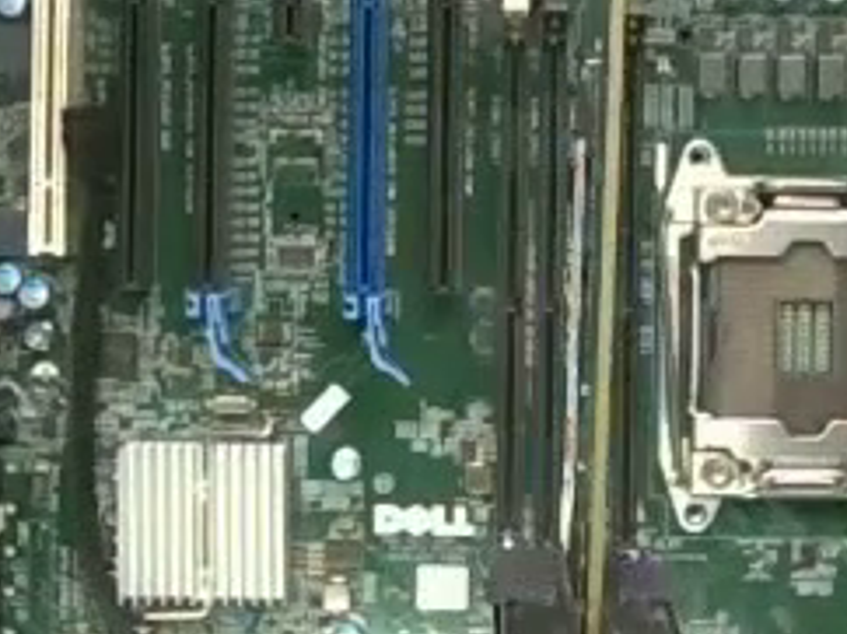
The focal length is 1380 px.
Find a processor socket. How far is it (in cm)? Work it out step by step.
Position in the image: (803, 288)
Endpoints: (803, 497), (808, 178)
Size in the image = √((808 - 803)² + (497 - 178)²) = 319 px
Real size ≈ 8.4 cm
Depth = focal length × real size / size in the image = 1380 × 8.4 / 319 = 36.3 cm
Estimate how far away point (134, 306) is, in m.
0.368
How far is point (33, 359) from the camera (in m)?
0.368
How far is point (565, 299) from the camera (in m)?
0.365
